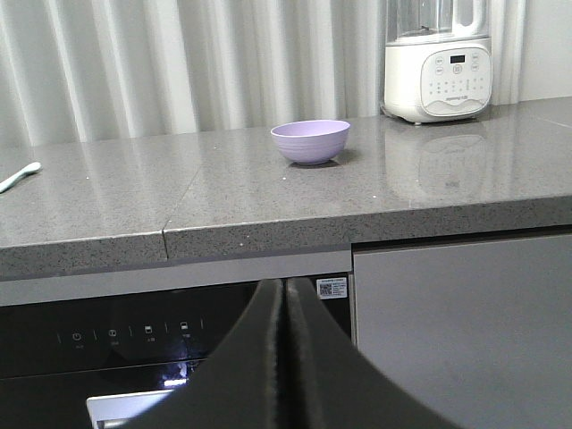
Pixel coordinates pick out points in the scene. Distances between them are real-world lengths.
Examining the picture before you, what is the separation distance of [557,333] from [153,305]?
1.805 ft

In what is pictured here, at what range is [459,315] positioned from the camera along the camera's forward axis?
60.4 centimetres

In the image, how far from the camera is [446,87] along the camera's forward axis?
2.995 feet

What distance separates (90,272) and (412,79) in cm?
71.0

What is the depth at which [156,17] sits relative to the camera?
3.483 ft

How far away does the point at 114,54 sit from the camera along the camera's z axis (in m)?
1.08

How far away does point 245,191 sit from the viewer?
64.9 cm

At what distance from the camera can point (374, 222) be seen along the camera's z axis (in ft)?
1.77

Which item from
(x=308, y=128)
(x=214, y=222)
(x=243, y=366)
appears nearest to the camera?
(x=243, y=366)

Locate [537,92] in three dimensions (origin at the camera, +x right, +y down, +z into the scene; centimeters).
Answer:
(63.8, -27.6, 114.1)

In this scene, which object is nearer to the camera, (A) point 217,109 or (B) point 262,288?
(B) point 262,288

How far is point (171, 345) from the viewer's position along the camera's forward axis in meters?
0.61

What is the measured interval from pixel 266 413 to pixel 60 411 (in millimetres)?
719

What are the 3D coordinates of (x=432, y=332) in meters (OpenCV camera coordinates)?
(0.200, 0.180, 0.613)

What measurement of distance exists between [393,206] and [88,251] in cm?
37.3

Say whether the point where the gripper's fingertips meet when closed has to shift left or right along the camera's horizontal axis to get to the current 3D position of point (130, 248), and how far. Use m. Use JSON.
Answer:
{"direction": "left", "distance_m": 0.188}

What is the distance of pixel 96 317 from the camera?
1.942 feet

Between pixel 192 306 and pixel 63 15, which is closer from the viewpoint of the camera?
pixel 192 306

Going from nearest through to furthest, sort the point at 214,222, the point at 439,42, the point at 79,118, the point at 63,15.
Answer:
the point at 214,222, the point at 439,42, the point at 63,15, the point at 79,118

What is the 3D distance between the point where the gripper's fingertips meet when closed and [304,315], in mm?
26

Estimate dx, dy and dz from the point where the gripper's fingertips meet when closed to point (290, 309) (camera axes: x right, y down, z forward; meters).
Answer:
(0.001, -0.006, -0.021)

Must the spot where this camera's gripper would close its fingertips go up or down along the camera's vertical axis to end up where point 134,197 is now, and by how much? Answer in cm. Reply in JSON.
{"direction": "up", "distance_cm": 3.6}

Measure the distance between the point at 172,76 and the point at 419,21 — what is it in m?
0.60

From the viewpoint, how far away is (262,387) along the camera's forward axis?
0.227 ft

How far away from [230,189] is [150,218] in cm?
13.1

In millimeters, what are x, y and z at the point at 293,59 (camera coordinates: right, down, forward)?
(19, -352, 1111)

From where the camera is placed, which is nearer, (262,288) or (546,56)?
(262,288)
